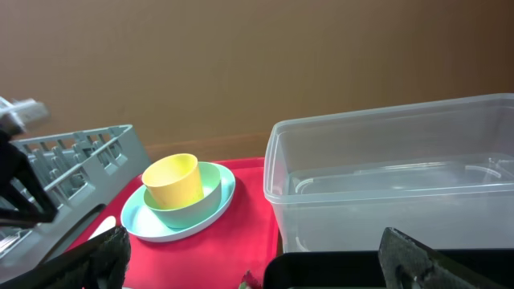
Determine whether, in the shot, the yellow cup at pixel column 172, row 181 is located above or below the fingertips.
Above
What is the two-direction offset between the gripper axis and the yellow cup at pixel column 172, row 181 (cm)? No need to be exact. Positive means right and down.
[-11, 12]
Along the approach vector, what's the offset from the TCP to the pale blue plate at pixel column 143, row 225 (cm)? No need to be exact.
23
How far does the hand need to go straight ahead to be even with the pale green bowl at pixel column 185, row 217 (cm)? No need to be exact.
20
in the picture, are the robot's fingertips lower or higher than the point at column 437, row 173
Lower
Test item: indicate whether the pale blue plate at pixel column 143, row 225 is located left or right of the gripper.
left
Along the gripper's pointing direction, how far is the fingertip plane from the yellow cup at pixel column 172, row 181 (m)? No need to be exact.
0.22
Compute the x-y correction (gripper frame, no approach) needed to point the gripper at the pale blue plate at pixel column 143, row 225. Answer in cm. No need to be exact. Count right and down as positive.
[-17, 20]
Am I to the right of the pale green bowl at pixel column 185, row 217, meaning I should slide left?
Yes
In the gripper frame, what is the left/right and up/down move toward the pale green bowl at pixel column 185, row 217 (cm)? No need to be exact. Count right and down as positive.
[-9, 16]
